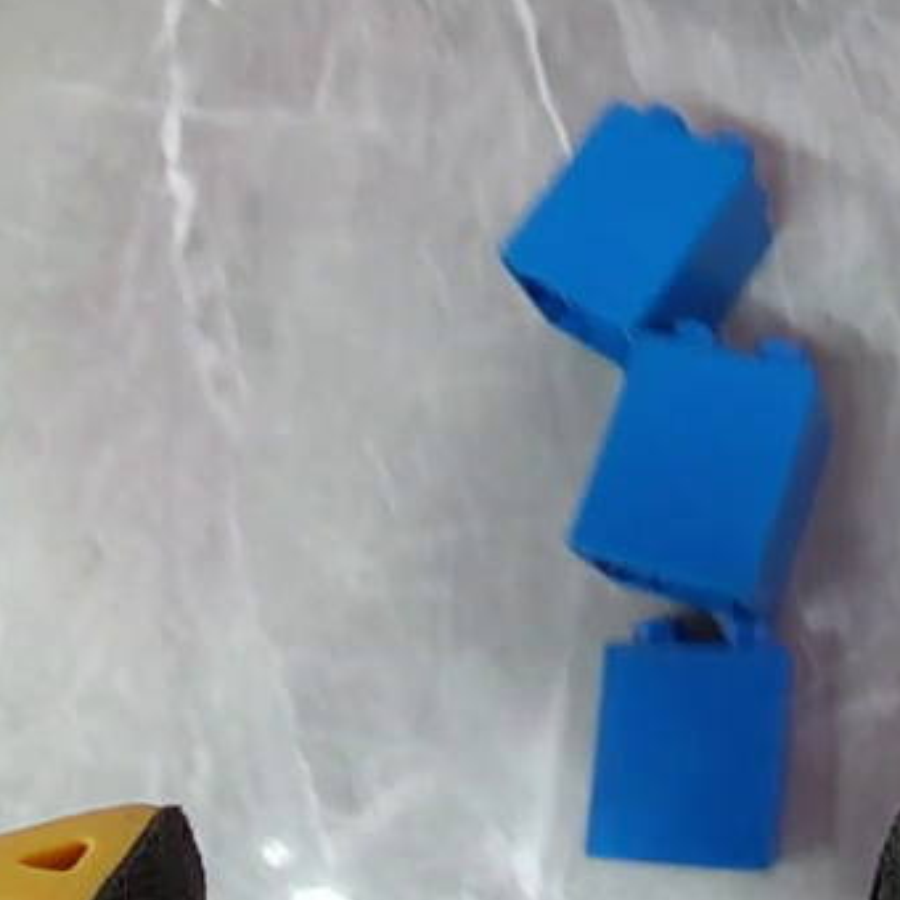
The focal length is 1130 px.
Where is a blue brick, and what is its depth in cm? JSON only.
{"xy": [686, 790], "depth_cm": 16.9}
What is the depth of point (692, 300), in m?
0.20
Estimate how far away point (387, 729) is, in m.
0.21
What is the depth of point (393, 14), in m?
0.28
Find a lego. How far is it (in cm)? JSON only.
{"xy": [649, 231], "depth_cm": 19.5}
